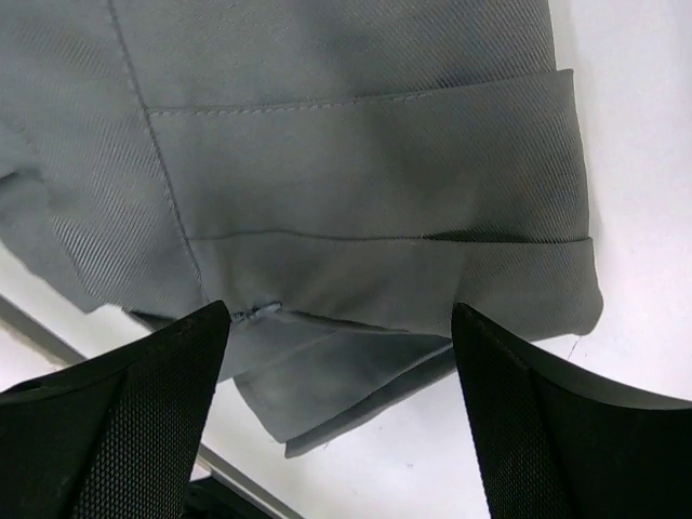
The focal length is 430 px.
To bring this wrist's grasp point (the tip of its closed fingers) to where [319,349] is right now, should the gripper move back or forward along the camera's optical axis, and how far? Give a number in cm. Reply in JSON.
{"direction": "forward", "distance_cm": 5.5}

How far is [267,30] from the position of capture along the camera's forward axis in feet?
0.403

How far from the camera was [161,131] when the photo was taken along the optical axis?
13.2 cm

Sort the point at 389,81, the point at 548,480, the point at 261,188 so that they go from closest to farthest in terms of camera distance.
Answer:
1. the point at 548,480
2. the point at 389,81
3. the point at 261,188

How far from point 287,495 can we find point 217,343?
0.813ft

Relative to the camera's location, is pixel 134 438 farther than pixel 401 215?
No

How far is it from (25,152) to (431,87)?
5.48 inches

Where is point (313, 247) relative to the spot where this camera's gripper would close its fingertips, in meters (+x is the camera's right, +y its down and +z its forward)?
(-0.010, -0.023, 0.006)

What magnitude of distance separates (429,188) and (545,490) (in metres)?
0.091

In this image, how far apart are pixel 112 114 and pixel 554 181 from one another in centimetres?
13.8

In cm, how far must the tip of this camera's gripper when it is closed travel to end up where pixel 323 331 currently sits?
4.5

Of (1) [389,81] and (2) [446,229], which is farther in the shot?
(2) [446,229]

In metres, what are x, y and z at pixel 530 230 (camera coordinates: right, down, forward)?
(0.058, -0.009, 0.141)

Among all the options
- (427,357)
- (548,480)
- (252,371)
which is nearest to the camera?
(548,480)

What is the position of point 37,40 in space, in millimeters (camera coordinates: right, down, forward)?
(-93, -63, 122)

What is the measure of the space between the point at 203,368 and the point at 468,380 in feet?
0.255

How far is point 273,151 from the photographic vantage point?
0.137 m

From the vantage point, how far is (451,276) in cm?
15.0

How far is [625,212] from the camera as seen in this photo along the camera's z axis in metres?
0.165

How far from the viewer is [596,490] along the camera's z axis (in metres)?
0.063

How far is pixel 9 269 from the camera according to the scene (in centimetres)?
21.2

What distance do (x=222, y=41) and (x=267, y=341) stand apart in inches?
4.74

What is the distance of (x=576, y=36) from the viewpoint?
0.132 meters

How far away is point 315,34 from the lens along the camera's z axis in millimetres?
122

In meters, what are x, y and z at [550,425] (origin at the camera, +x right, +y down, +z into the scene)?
(0.033, 0.029, 0.072)

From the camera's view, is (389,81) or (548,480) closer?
(548,480)

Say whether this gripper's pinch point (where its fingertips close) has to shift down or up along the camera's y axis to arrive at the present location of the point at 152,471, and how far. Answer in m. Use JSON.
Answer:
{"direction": "down", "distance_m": 0.029}
